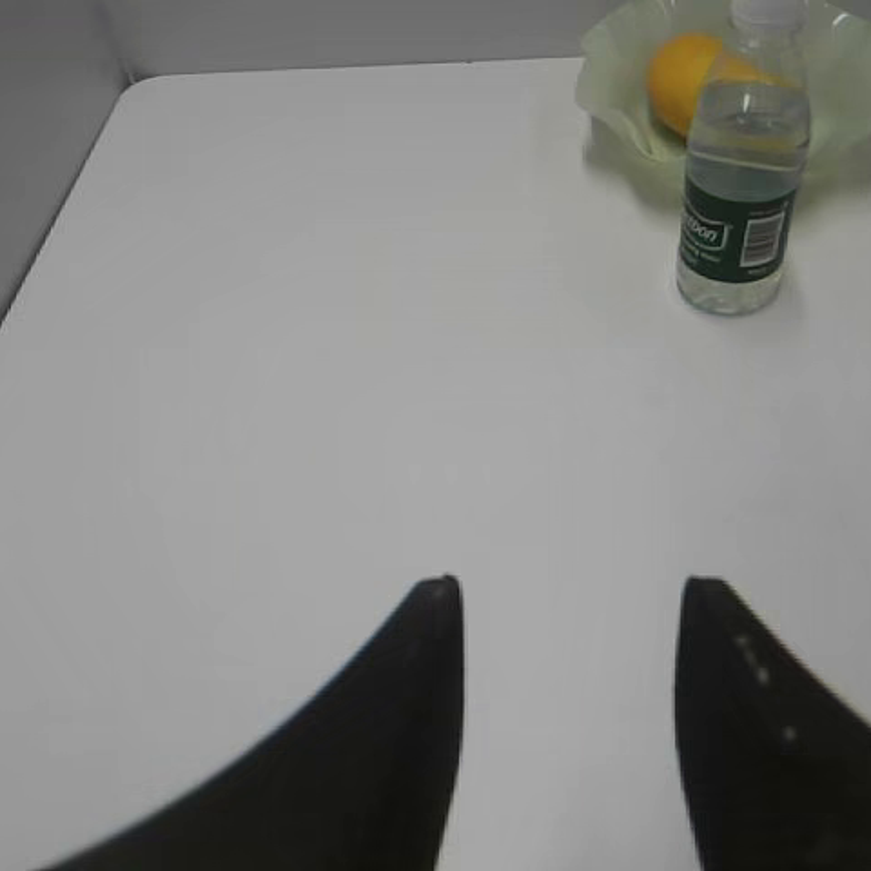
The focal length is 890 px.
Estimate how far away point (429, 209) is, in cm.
56.7
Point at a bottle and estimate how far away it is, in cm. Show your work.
Position in the image: (748, 144)
Endpoints: (688, 150), (804, 161)
Size in pixels = sqrt((804 - 688)**2 + (161 - 150)**2) = 117 px
Real size ~ 5.5 cm
Distance = focal length * real size / size in pixels = 890 * 5.5 / 117 = 41.8 cm
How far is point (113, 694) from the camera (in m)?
0.362
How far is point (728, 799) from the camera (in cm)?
9.1
